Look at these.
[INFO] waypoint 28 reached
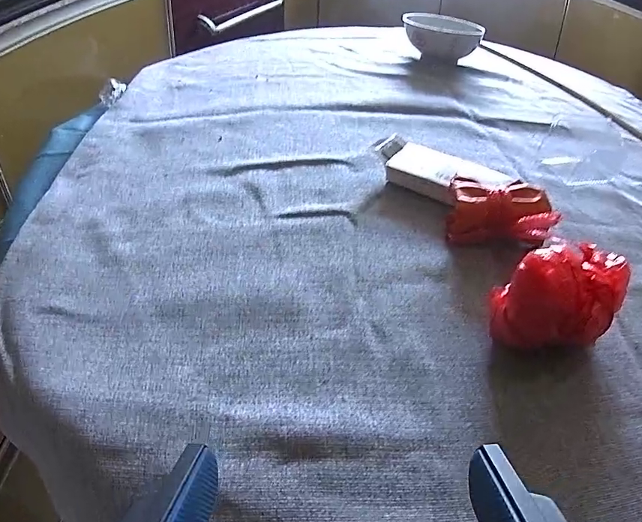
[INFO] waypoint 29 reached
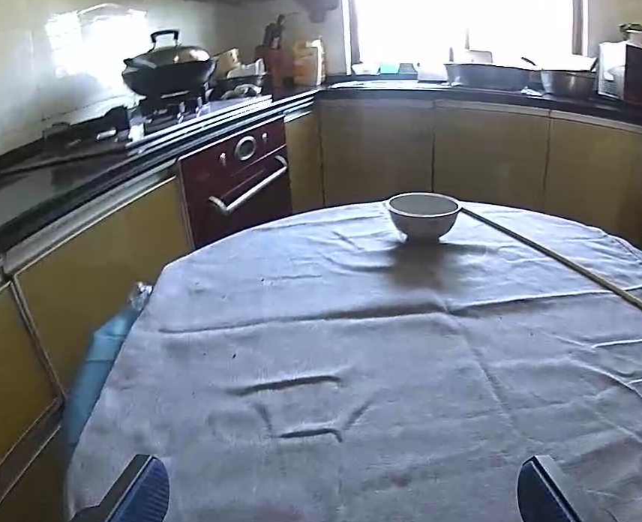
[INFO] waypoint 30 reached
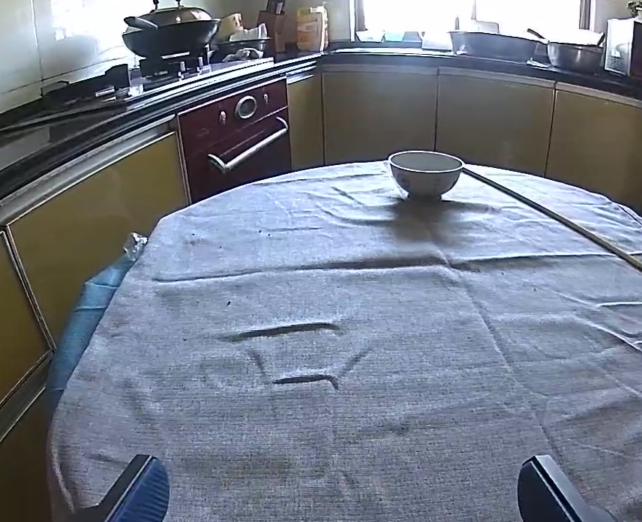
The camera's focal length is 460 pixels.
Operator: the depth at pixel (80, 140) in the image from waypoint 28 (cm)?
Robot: 39.8
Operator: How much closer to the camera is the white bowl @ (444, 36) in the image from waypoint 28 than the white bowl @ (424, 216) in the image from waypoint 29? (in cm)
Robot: 11.9
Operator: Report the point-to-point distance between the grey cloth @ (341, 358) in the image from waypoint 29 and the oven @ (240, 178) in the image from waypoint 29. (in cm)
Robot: 73.7
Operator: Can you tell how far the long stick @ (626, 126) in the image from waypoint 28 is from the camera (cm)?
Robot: 49.6
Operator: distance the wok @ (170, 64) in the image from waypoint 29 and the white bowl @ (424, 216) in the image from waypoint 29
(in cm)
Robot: 91.9
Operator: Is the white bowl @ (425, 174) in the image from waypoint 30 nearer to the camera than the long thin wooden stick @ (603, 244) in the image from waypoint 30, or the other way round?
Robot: long thin wooden stick
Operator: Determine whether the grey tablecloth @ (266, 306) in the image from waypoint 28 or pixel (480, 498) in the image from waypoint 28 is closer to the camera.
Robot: pixel (480, 498) in the image from waypoint 28
